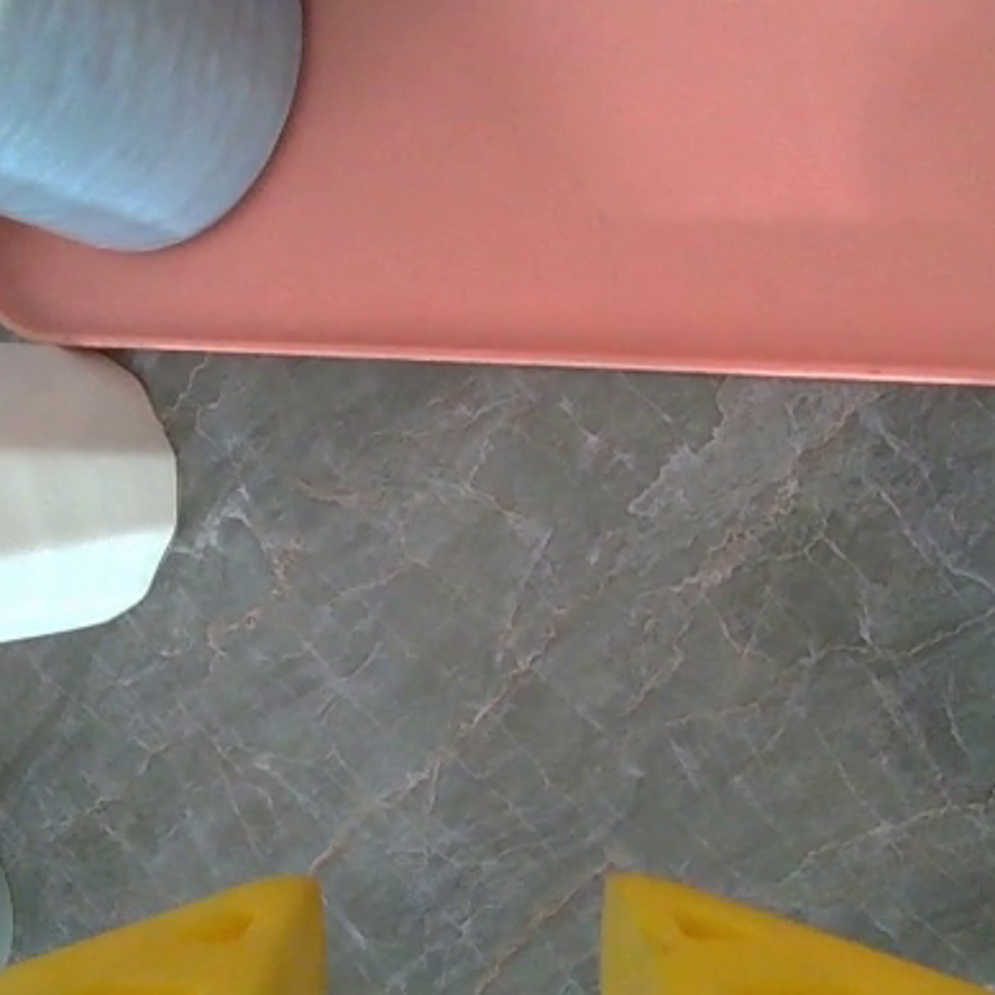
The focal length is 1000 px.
Input: A gripper heading camera-right to come level with the grey mug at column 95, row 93 halts here. Which error is this, stopped short or overshot?
Output: overshot
Input: Which side, left or right, should the arm veer to avoid clipping the grey mug?
Output: right
